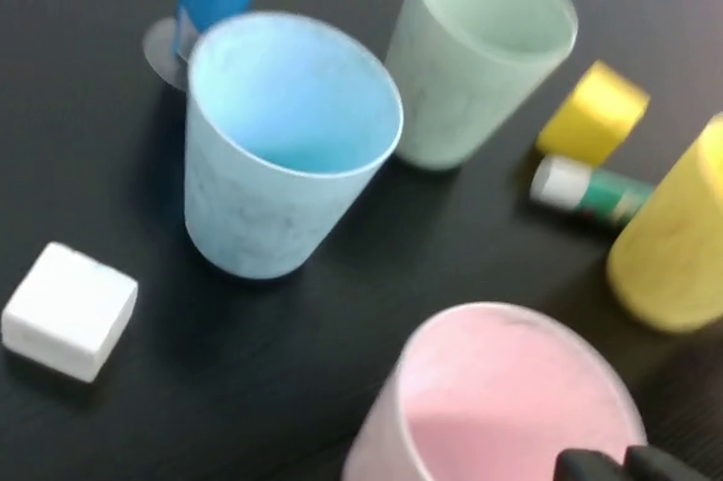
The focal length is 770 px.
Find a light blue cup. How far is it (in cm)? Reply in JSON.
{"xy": [288, 137], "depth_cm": 32.6}
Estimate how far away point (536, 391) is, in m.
0.263
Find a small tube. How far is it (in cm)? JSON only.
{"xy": [590, 191], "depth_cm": 42.1}
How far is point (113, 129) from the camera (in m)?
0.370
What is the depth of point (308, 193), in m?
0.266
